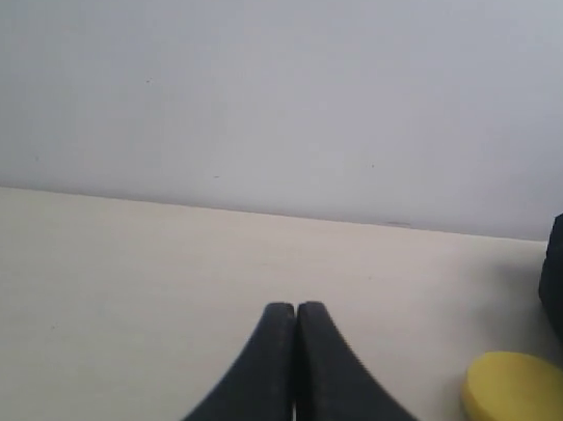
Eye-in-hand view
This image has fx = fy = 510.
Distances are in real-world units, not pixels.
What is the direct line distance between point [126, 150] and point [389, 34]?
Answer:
37.3 centimetres
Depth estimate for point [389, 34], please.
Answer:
60.2 centimetres
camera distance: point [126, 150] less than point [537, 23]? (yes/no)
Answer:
no
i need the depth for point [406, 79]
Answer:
62.5 centimetres
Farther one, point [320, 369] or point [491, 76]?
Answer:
point [491, 76]
